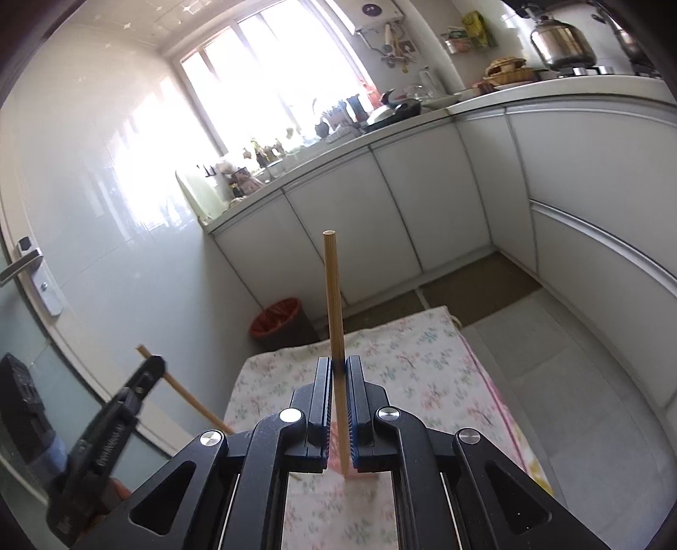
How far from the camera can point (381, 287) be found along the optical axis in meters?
1.252

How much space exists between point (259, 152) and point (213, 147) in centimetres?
35.1

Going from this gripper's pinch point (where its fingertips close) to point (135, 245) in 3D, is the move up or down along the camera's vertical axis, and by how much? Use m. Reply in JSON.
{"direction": "up", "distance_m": 0.203}

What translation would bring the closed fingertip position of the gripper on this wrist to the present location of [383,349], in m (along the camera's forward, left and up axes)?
(0.480, -0.103, -0.087)

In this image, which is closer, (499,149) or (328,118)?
(499,149)

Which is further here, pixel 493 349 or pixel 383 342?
pixel 493 349

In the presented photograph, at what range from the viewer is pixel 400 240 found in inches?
44.51

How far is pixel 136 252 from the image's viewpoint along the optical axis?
62.2 centimetres

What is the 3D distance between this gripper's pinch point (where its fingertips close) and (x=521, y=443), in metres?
0.370

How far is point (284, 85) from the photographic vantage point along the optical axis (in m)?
1.238

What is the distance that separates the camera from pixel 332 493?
36.6cm

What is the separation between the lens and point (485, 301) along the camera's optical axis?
0.993 m

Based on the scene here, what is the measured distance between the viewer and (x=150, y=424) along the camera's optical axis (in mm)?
379

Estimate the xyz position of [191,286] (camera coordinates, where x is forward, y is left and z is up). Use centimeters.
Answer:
(84.9, 54.5, 4.2)

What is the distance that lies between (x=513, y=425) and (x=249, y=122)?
1.923 metres

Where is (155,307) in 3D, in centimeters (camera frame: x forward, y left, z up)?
(64.2, 55.7, -3.1)

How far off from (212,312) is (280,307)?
13.88 inches

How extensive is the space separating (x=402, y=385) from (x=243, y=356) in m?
0.706

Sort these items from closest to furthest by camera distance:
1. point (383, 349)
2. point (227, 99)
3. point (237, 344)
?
point (383, 349), point (237, 344), point (227, 99)

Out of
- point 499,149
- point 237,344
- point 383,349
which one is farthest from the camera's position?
point 237,344

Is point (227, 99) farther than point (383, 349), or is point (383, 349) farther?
point (227, 99)

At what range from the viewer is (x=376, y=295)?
1.270 metres

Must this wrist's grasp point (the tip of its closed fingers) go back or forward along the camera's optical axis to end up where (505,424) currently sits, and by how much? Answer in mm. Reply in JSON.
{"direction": "forward", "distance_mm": 194}

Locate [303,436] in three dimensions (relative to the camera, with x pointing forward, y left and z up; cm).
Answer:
(7.2, 1.1, -4.3)

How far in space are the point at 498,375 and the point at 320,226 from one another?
0.899 meters

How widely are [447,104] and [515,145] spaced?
0.466m

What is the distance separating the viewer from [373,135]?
0.895 m
